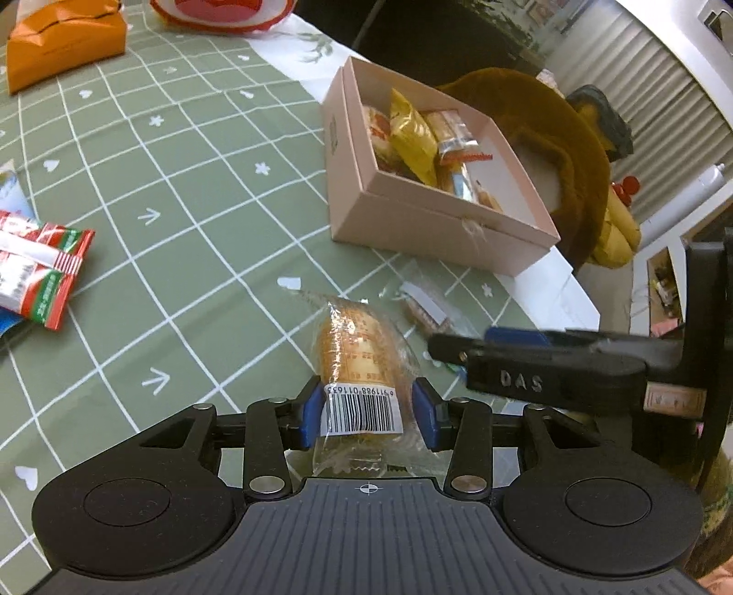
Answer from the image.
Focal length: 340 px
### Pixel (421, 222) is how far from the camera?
0.239 m.

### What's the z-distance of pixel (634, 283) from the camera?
2.830 m.

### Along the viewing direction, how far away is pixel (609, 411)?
0.115 m.

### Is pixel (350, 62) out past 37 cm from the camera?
No.

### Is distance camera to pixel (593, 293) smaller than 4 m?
Yes.

